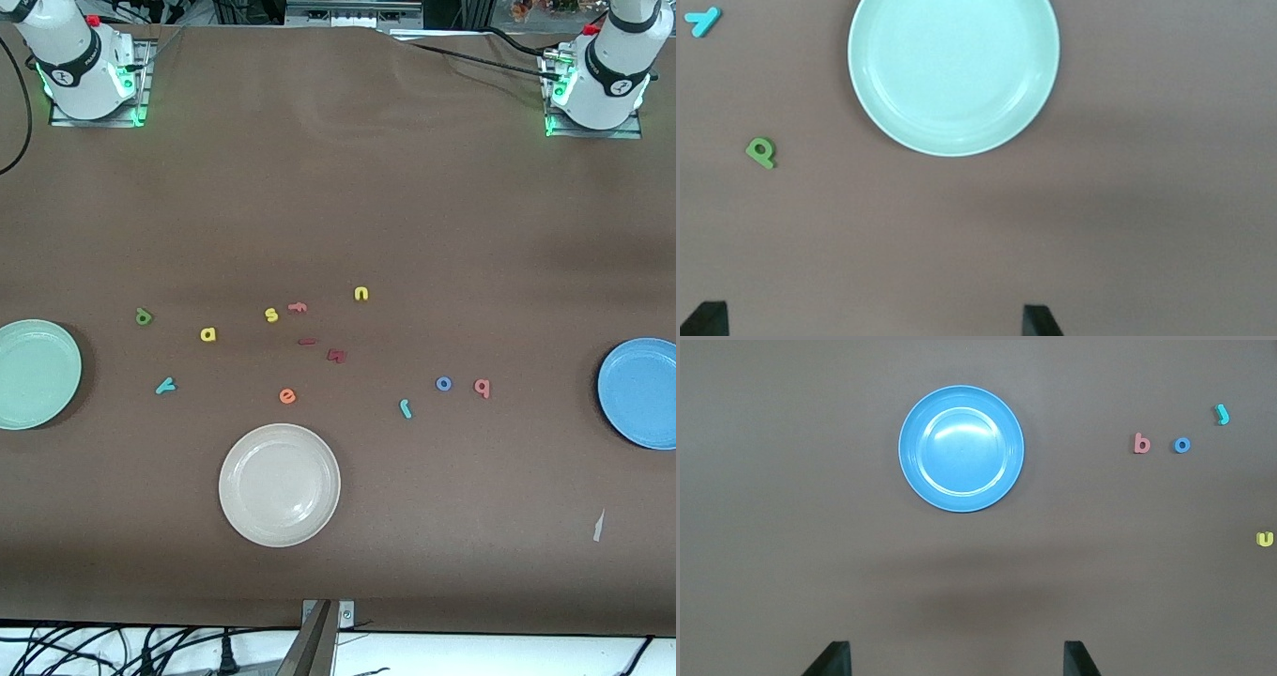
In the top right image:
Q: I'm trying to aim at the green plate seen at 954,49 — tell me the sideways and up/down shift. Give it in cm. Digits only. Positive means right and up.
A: 5.4, 10.3
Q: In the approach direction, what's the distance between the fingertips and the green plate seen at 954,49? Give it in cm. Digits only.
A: 33.9
